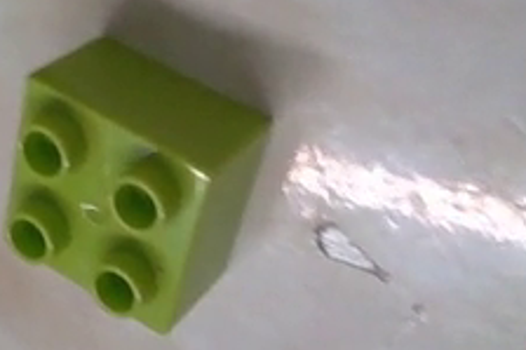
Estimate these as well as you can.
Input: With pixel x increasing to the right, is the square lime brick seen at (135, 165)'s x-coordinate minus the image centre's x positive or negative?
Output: negative
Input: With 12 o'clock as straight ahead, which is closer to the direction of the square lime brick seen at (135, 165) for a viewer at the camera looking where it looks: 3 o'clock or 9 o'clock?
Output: 9 o'clock
